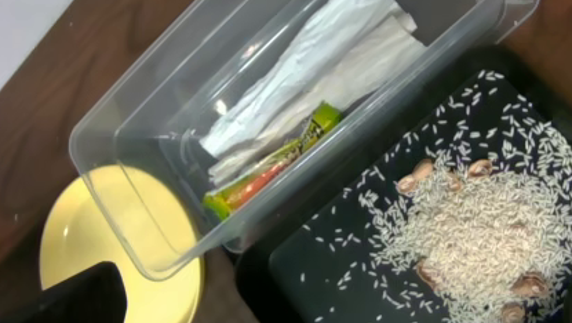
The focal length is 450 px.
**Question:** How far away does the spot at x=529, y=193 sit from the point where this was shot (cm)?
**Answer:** About 30.4 centimeters.

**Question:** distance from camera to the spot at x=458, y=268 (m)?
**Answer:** About 0.325 meters.

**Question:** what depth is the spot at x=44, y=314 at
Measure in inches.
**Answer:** About 3.0 inches.

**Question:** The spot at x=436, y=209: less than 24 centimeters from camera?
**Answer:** No.

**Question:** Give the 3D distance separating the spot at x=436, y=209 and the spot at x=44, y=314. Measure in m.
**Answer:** About 0.297 meters.

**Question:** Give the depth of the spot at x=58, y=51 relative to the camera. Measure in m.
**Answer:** About 0.495 meters.

